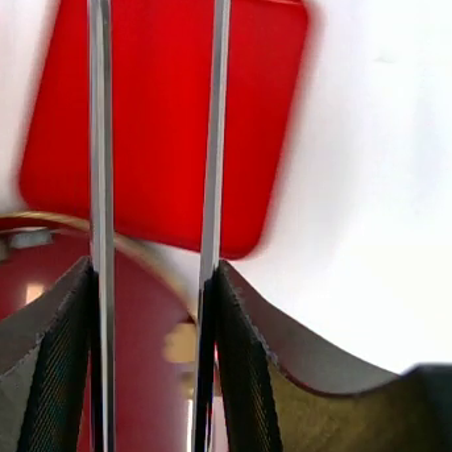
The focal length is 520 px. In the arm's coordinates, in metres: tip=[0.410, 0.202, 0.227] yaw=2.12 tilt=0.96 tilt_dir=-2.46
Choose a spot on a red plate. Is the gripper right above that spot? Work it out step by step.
Red plate: at (153, 410)
Where the gripper would land: (216, 260)
Offset right in the image ≈ -0.044 m
Offset up in the image ≈ -0.104 m
Image right, in the arm's axes = (cos(yaw), sin(yaw)) = (cos(2.12), sin(2.12)) = (-0.522, 0.853)
Image up, in the arm's axes = (-sin(yaw), cos(yaw)) = (-0.853, -0.522)
Move = offset right · image right + offset up · image up = -0.044 · (-0.522, 0.853) + (-0.104) · (-0.853, -0.522) = (0.112, 0.017) m
Target = tip + move = (0.410, 0.202) + (0.112, 0.017) = (0.522, 0.219) m
Length of the move = √(0.112² + 0.017²) = 0.113 m
Lined up (within 0.02 m)? 0.113 ≥ 0.02, so no
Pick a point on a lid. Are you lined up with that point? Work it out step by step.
Lid: at (162, 9)
Where the gripper would land: (216, 260)
Offset right in the image ≈ -0.036 m
Offset up in the image ≈ 0.177 m
Image right, in the arm's axes = (cos(yaw), sin(yaw)) = (cos(2.12), sin(2.12)) = (-0.522, 0.853)
Image up, in the arm's axes = (-sin(yaw), cos(yaw)) = (-0.853, -0.522)
Move = offset right · image right + offset up · image up = -0.036 · (-0.522, 0.853) + 0.177 · (-0.853, -0.522) = (-0.132, -0.123) m
Target = tip + move = (0.410, 0.202) + (-0.132, -0.123) = (0.278, 0.079) m
Length of the move = √((-0.132)² + (-0.123)²) = 0.180 m
Lined up (within 0.02 m)? 0.180 ≥ 0.02, so no
